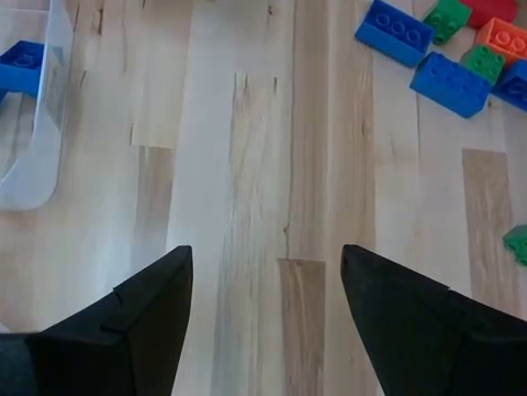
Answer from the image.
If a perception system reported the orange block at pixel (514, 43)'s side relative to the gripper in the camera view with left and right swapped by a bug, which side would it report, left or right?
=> Left
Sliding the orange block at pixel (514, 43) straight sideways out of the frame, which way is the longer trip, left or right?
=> Left
